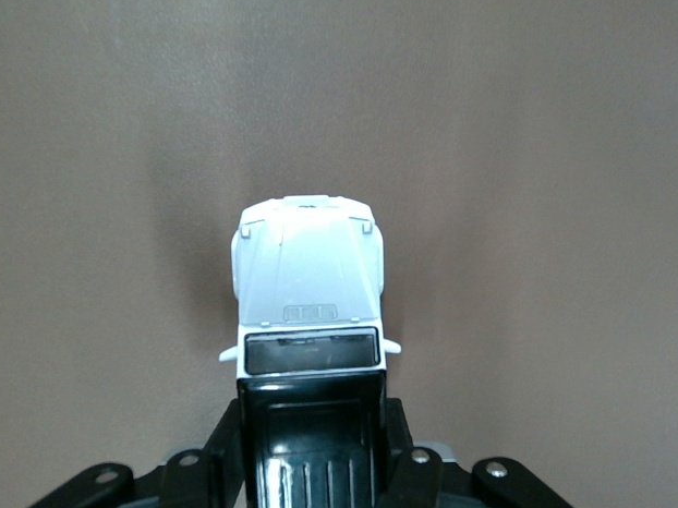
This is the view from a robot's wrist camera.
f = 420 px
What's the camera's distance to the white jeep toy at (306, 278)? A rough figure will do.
About 13cm from the camera.
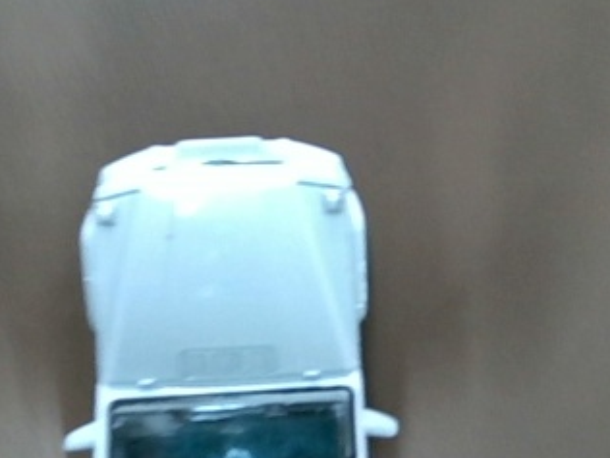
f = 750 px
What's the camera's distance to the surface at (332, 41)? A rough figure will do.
About 15cm from the camera.
